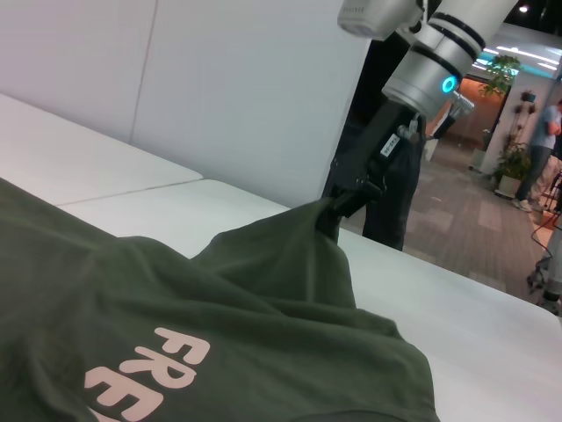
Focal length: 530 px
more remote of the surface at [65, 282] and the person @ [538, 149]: The person @ [538, 149]
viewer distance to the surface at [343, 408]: 39.7 cm
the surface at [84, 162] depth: 83.3 cm
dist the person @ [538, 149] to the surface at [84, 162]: 510.8 cm
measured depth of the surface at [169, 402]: 35.5 cm
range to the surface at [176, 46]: 97.3 cm
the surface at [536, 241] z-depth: 390.0 cm
